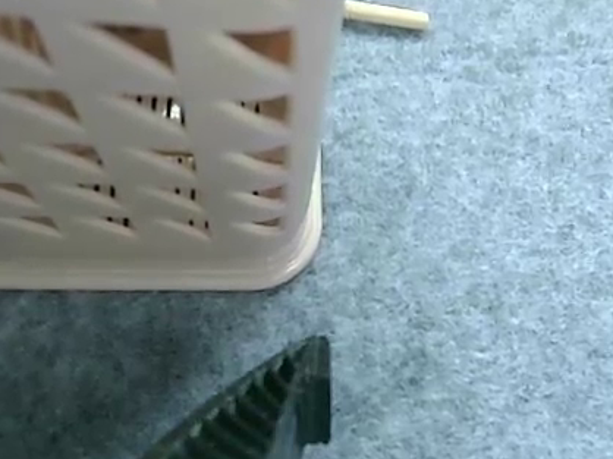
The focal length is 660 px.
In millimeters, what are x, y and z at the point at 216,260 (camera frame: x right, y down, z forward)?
(-22, 8, 169)

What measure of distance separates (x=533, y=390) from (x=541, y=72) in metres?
0.104

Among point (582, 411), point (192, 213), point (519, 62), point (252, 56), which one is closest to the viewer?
point (252, 56)

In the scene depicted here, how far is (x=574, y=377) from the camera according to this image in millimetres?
174

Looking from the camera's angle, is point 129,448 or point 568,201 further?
point 568,201

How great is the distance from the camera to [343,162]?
194 mm

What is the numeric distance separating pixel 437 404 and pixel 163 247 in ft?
0.260

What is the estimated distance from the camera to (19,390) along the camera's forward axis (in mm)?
167

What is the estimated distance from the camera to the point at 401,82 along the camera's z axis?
0.205 m

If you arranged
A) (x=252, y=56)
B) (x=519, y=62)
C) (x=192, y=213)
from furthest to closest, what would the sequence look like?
(x=519, y=62) > (x=192, y=213) > (x=252, y=56)

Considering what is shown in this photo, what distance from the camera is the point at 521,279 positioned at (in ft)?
0.601

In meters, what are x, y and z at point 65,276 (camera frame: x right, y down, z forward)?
(-0.059, 0.012, 0.173)

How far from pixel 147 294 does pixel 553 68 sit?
0.477ft

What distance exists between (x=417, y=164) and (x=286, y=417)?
108 mm

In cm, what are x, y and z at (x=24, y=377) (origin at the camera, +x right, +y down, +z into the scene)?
(-6.7, 3.5, 16.8)

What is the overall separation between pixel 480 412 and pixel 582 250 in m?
0.058

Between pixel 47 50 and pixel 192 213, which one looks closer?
pixel 47 50

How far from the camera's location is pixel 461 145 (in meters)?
0.198

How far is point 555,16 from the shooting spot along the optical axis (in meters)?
0.219

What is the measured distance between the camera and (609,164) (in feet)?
0.653

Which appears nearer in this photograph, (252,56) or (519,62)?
(252,56)

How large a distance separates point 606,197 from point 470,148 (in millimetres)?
45

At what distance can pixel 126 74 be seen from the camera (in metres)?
0.097
